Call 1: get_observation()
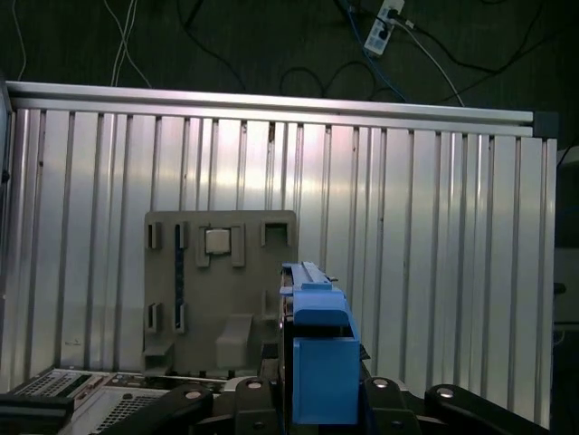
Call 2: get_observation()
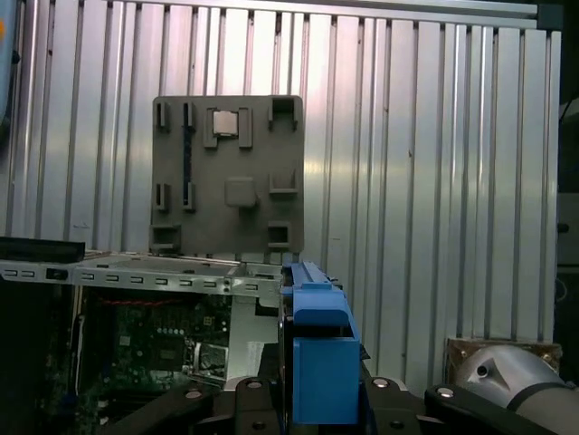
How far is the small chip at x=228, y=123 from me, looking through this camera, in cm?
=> Approx. 48.9 centimeters
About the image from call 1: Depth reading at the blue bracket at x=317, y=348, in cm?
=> Approx. 11.1 centimeters
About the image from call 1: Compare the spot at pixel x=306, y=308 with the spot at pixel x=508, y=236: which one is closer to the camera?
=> The spot at pixel x=306, y=308
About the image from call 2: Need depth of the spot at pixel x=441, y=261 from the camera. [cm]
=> Approx. 51.1 centimeters
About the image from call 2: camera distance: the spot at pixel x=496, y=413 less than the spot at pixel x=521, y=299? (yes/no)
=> Yes
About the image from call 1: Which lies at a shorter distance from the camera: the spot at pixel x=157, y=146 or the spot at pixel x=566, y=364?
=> The spot at pixel x=157, y=146
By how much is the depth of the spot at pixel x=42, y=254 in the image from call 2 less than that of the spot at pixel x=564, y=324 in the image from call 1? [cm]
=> 64.5 centimeters
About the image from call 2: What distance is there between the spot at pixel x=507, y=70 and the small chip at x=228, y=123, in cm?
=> Approx. 41.8 centimeters
